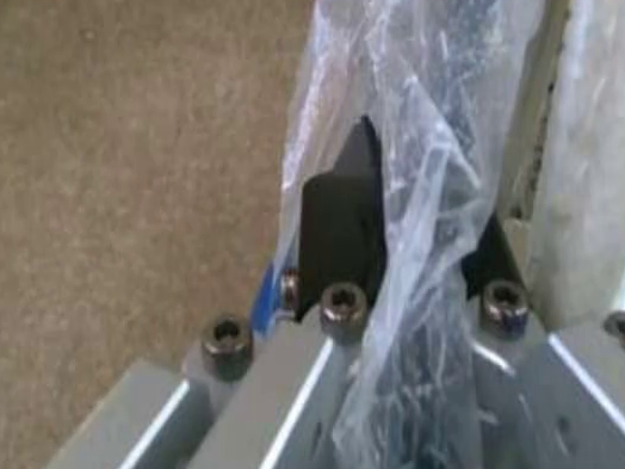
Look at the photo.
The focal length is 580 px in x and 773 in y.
Question: The spot at pixel x=35, y=72 or the spot at pixel x=28, y=449, farther from camera?
Answer: the spot at pixel x=35, y=72

Question: Which one is closer to the lens, the spot at pixel x=8, y=294 or the spot at pixel x=38, y=36, in this image?
Answer: the spot at pixel x=8, y=294

Question: camera to the spot at pixel x=100, y=331 distance pls
A rough figure will do.
Answer: 42 centimeters

Question: From where this photo was taken, how far away is the spot at pixel x=17, y=100? A rough figure will do.
Answer: 47 centimeters

Question: Tell me the distance from the viewpoint to the spot at pixel x=103, y=263. A rough figure will do.
Answer: 43 centimeters

